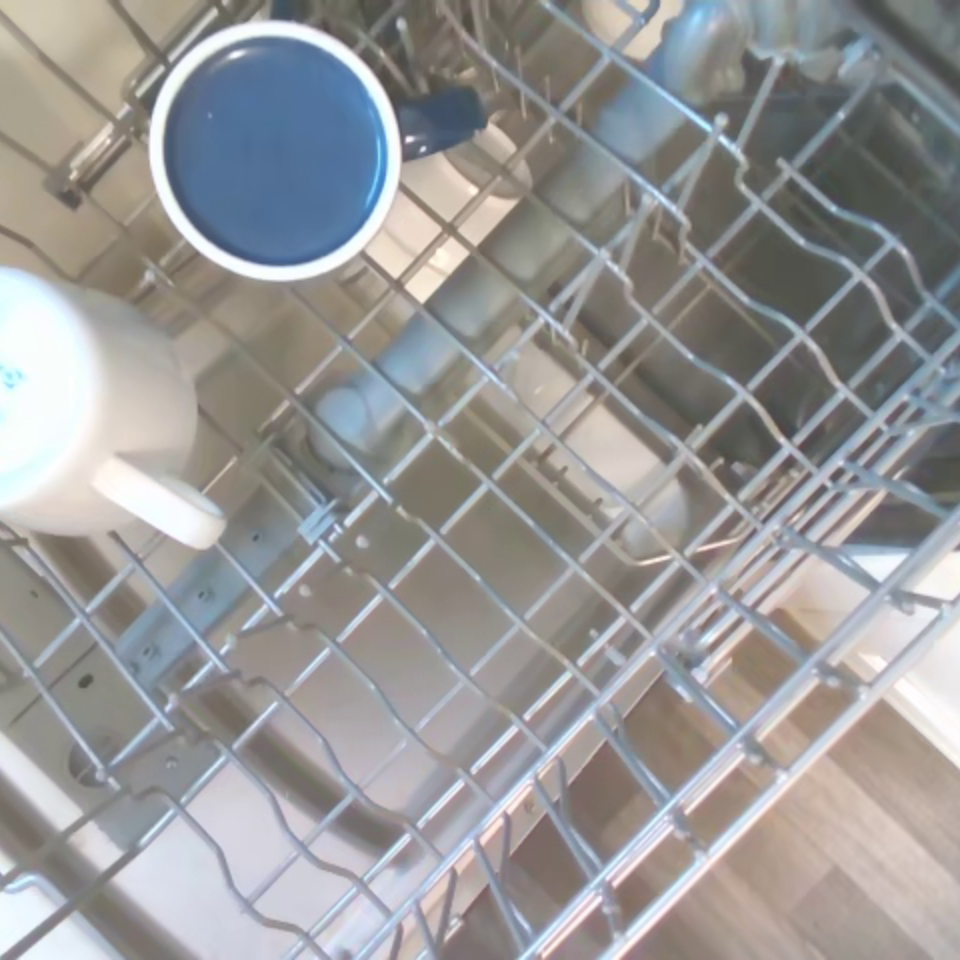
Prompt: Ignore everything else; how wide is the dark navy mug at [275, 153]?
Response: For the dark navy mug at [275, 153], the width is 0.084 m.

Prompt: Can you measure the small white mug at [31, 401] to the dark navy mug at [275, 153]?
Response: The vector from the small white mug at [31, 401] to the dark navy mug at [275, 153] has a length of 0.120 m.

